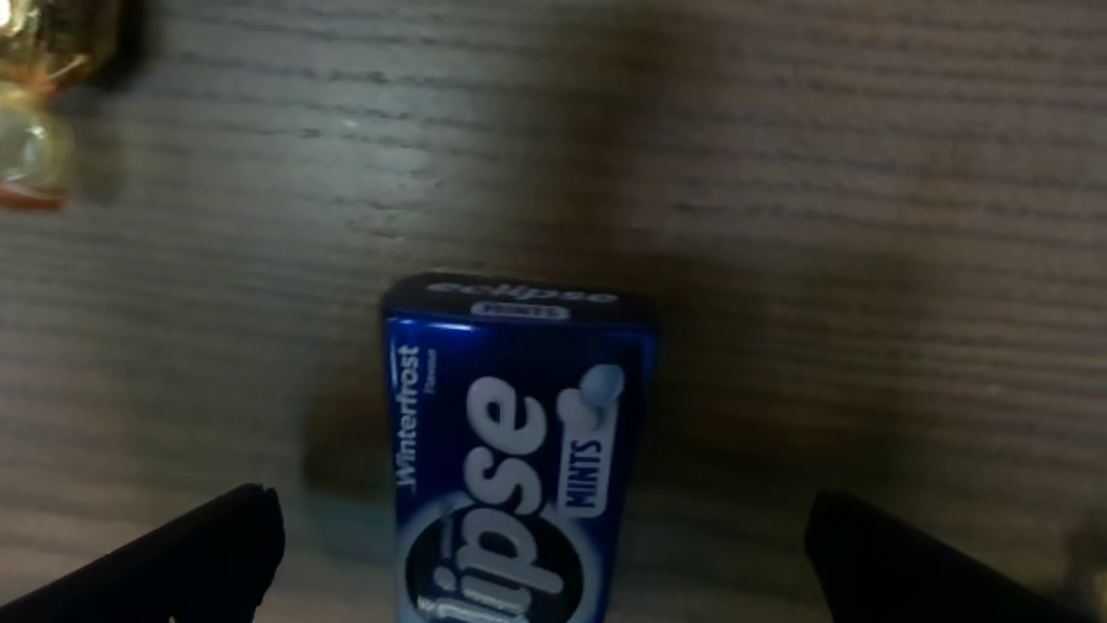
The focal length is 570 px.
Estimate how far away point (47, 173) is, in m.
0.09
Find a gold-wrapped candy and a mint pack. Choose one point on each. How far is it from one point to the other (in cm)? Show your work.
Gold-wrapped candy: pixel (40, 104), depth ~ 8.4 cm
Mint pack: pixel (518, 468), depth ~ 8.0 cm
Offset across the image ~ 8.9 cm
Depth offset = 8.4 - 8.0 = 0.4 cm
Straight-line distance = sqrt(offset across the image**2 + depth offset**2) = sqrt(8.9**2 + 0.4**2) = 8.9 cm
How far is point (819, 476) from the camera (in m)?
0.10
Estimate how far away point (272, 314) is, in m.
0.10
